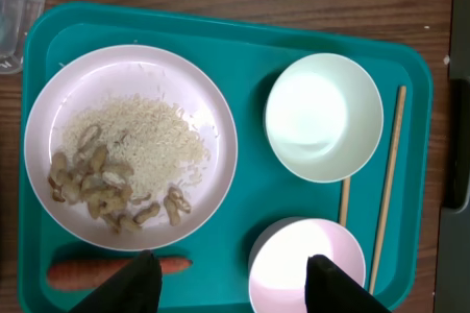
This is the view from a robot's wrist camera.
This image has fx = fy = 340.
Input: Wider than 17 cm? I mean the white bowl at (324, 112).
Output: no
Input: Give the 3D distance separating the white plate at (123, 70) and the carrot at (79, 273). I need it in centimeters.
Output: approximately 18.7 cm
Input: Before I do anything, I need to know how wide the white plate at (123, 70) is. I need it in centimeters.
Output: approximately 18.5 cm
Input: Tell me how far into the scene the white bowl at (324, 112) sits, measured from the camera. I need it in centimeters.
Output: approximately 36.0 cm
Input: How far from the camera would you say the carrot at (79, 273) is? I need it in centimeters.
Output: approximately 29.8 cm
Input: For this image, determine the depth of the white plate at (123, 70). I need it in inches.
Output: approximately 12.3 in
